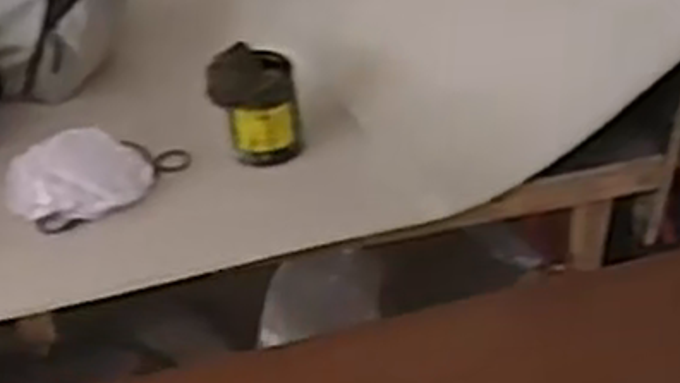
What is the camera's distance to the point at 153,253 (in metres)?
1.752

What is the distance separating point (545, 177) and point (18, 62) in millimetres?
809

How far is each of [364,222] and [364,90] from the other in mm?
206

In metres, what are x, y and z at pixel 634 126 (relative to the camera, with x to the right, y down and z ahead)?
(0.418, -0.093, 1.810)

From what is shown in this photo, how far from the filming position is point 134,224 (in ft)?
5.818

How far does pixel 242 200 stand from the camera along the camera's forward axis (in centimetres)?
184.5

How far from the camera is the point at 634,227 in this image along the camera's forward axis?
196.5 centimetres

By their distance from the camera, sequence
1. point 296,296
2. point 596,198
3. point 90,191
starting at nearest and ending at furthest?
point 90,191 < point 596,198 < point 296,296

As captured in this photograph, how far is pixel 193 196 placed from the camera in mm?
1838

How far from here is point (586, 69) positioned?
5.808 feet

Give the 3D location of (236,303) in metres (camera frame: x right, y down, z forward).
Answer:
(-0.174, 0.188, 2.150)

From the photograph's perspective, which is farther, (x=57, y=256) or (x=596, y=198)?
(x=596, y=198)

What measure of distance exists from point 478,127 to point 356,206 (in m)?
0.208

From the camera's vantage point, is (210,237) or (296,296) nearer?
(210,237)

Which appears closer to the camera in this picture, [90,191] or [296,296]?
[90,191]

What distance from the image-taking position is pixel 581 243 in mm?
1997

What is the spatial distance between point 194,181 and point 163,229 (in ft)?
0.361

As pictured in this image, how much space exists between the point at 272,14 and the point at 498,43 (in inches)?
14.86

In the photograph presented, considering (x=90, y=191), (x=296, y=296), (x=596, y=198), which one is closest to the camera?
(x=90, y=191)

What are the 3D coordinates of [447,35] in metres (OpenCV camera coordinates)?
(0.154, -0.223, 1.843)

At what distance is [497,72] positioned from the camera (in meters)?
1.812

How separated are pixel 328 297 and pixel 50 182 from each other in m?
0.607

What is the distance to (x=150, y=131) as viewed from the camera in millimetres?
1938
